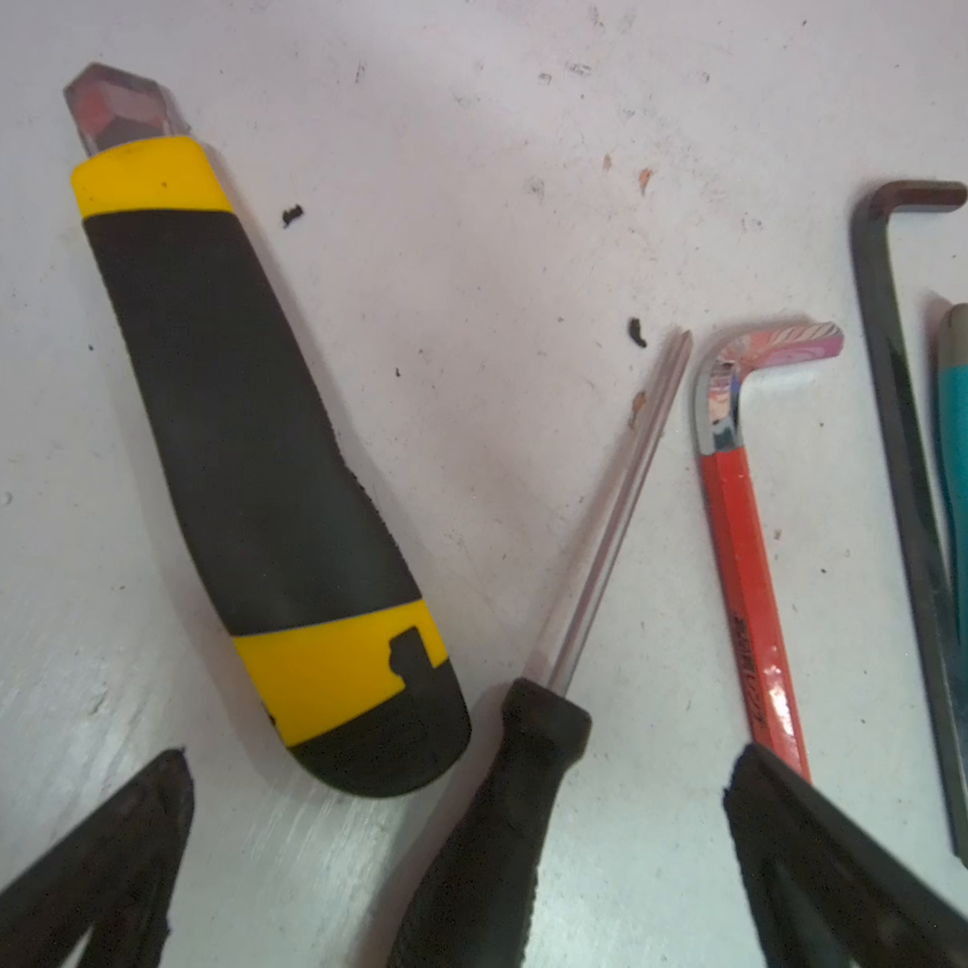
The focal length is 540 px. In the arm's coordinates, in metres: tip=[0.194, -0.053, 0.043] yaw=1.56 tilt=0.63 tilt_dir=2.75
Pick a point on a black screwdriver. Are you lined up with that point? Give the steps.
Black screwdriver: pixel (514, 798)
Spot straight below the gripper: (424, 747)
Error right in the image ≈ 0.020 m
Error up in the image ≈ -0.012 m
Image right, in the arm's axes = (cos(yaw), sin(yaw)) = (cos(1.56), sin(1.56)) = (0.011, 1.000)
Image up, in the arm's axes = (-sin(yaw), cos(yaw)) = (-1.000, 0.011)
Move = error right × image right + error up × image up = 0.020 × (0.011, 1.000) + (-0.012) × (-1.000, 0.011) = (0.012, 0.020) m
New position = tip + move = (0.194, -0.053) + (0.012, 0.020) = (0.206, -0.033) m
Distance to move = √(0.012² + 0.020²) = 0.023 m
Lined up (within 0.02 m)? 0.023 ≥ 0.02, so no
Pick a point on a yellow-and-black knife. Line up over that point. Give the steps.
Yellow-and-black knife: pixel (262, 469)
Spot straight below the gripper: (424, 747)
Error right in the image ≈ -0.034 m
Error up in the image ≈ 0.054 m
Image right, in the arm's axes = (cos(yaw), sin(yaw)) = (cos(1.56), sin(1.56)) = (0.011, 1.000)
Image up, in the arm's axes = (-sin(yaw), cos(yaw)) = (-1.000, 0.011)
Move = error right × image right + error up × image up = -0.034 × (0.011, 1.000) + 0.054 × (-1.000, 0.011) = (-0.054, -0.033) m
New position = tip + move = (0.194, -0.053) + (-0.054, -0.033) = (0.140, -0.086) m
Distance to move = √((-0.054)² + (-0.033)²) = 0.063 m
Lined up already (within 0.02 m)? 0.063 ≥ 0.02, so no
